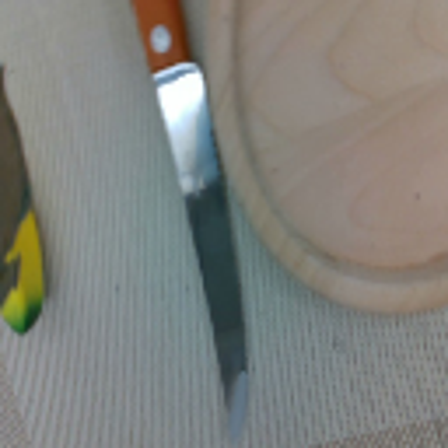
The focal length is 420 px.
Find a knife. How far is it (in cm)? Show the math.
Location: (197, 138)
Endpoints: (189, 219), (226, 211)
Size in the image = sqrt((226 - 189)^2 + (219 - 211)^2) = 38 px
Real size ≈ 1.5 cm
Distance from the camera = focal length * real size / size in the image = 420 * 1.5 / 38 = 16.6 cm
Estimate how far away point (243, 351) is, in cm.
18.6
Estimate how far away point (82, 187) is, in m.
0.17
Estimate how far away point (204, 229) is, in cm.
17.1
